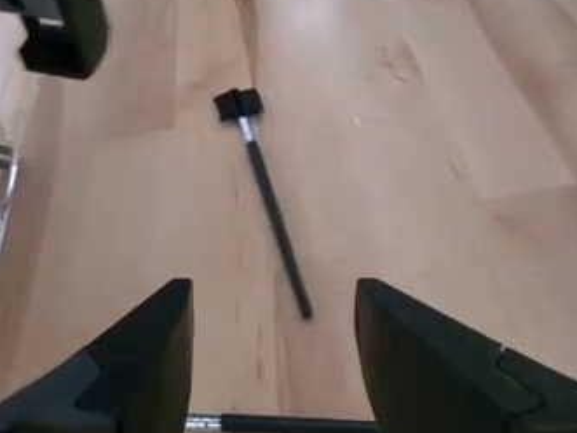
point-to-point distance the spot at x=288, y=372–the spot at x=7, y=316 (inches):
5
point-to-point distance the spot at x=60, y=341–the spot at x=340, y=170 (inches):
6
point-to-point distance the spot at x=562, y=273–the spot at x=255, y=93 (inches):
7
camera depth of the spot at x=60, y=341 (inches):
9
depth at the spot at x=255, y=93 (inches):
12
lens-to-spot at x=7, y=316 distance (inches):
9
